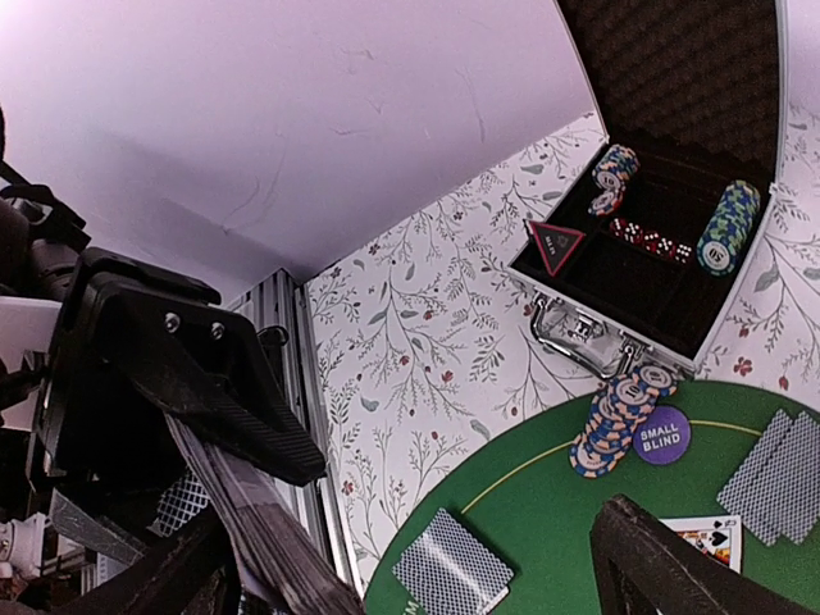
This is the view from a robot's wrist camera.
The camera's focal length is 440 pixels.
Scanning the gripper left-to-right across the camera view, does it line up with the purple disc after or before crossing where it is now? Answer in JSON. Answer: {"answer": "after"}
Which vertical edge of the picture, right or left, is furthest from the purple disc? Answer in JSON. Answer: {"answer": "left"}
